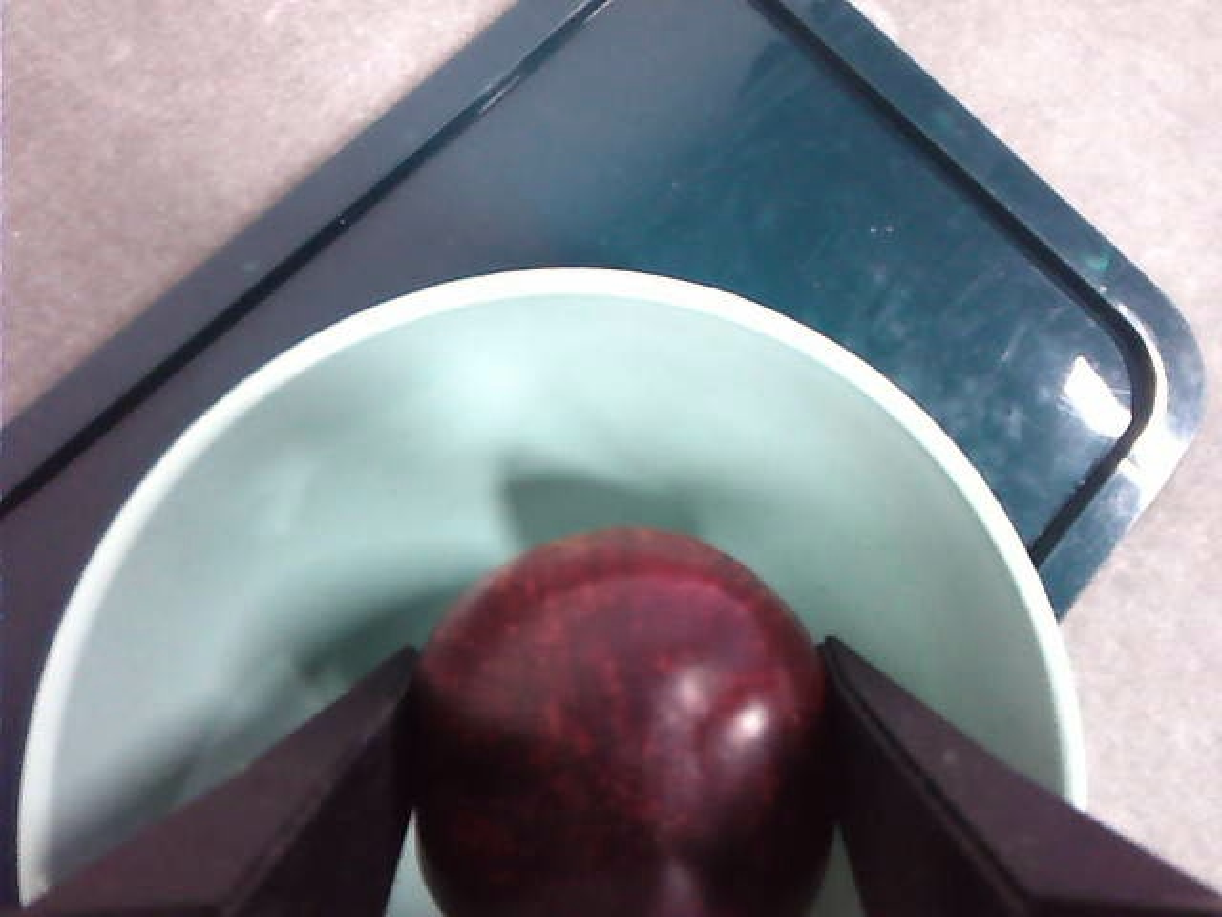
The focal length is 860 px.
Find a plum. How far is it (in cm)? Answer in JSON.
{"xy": [621, 734], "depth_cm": 9.1}
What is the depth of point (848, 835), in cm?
10.5
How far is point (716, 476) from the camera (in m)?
0.145
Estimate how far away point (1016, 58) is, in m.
0.204
